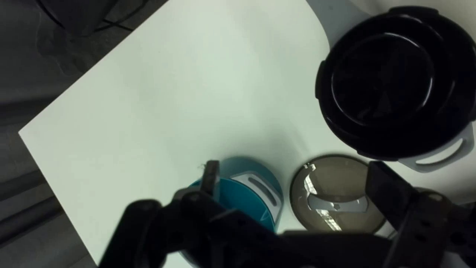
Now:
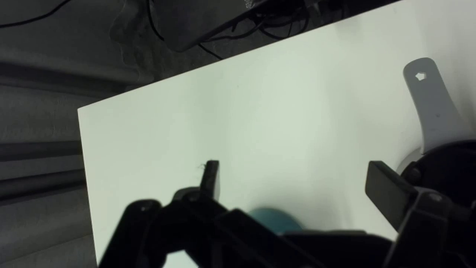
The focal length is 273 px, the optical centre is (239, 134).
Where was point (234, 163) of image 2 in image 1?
[185, 128]
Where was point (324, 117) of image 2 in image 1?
[248, 53]
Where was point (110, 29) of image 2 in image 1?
[36, 44]
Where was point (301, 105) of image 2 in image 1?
[224, 49]
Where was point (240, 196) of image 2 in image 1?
[201, 156]
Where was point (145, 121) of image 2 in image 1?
[88, 119]
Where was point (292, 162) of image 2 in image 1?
[235, 106]
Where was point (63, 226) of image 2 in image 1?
[65, 250]
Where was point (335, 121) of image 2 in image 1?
[259, 53]
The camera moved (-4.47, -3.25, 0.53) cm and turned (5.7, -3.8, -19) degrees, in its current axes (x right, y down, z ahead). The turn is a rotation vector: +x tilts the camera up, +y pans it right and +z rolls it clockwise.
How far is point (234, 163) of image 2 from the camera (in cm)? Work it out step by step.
Same point in image 1: (185, 128)
Lens distortion: small
Corrected for the turn = (185, 128) rotated by (-5.7, 3.8, 19) degrees = (204, 140)
Disparity in x = 204 − 234 = -30 px
Pixels from centre = 204 − 239 = -35 px
Depth = (focal length × move right − pixels from centre × move ahead) ÷ disparity = (273 × (-4.47) − (-35) × 0.53) ÷ (-30) = (-1220.31 − (-18.55)) ÷ (-30) = -1201.76 ÷ (-30) = 40.1 cm
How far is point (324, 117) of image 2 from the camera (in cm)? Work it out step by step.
Same point in image 1: (248, 53)
Lens distortion: small
Corrected for the turn = (248, 53) rotated by (-5.7, 3.8, 19) degrees = (287, 91)
Disparity in x = 287 − 324 = -37 px
Pixels from centre = 287 − 239 = 48 px
Depth = (focal length × move right − pixels from centre × move ahead) ÷ disparity = (273 × (-4.47) − 48 × 0.53) ÷ (-37) = (-1220.31 − 25.44) ÷ (-37) = -1245.75 ÷ (-37) = 33.7 cm
